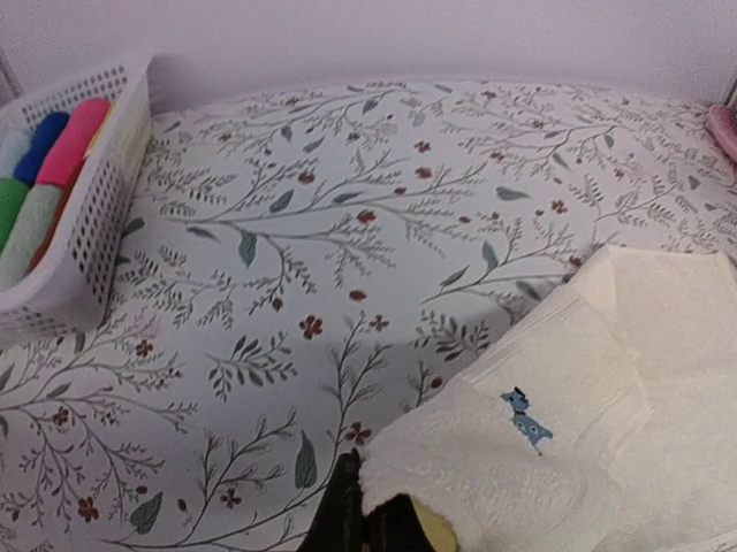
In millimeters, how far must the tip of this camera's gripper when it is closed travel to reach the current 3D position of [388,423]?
135

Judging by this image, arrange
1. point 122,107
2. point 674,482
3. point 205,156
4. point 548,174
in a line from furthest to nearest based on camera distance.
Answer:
point 205,156
point 548,174
point 122,107
point 674,482

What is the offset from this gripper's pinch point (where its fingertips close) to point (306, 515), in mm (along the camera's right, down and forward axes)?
(-33, 87, 97)

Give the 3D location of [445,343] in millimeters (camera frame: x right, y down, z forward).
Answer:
(52, 48, 251)

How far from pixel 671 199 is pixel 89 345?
564mm

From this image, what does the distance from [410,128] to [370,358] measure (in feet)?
0.827

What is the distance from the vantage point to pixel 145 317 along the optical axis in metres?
0.269

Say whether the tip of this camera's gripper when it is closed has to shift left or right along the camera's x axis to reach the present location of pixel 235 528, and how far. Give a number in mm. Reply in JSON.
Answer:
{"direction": "left", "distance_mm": 75}

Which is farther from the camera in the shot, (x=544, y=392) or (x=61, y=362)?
(x=61, y=362)

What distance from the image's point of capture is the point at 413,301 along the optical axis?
270mm

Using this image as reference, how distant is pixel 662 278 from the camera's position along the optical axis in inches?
10.58

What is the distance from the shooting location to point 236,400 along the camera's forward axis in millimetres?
232

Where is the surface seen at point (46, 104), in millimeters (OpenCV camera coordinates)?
(-407, -213, 356)

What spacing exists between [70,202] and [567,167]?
0.421m

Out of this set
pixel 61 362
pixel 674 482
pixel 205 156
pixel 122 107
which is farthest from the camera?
pixel 205 156

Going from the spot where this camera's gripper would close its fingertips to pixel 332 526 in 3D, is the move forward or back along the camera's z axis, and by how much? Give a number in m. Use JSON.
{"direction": "back", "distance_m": 0.033}

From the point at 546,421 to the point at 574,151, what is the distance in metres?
0.298

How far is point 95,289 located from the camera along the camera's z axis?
245mm

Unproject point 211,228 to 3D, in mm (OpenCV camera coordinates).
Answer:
(-132, -36, 318)

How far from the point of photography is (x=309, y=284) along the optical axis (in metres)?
0.282

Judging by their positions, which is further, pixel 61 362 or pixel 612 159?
pixel 612 159

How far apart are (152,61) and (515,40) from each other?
468 mm

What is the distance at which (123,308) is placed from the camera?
0.899 ft

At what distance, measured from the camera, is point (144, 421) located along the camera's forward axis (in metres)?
0.222

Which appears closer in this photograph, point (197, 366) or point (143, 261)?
point (197, 366)

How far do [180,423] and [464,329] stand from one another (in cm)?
19.9

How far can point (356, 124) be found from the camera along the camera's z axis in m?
0.395
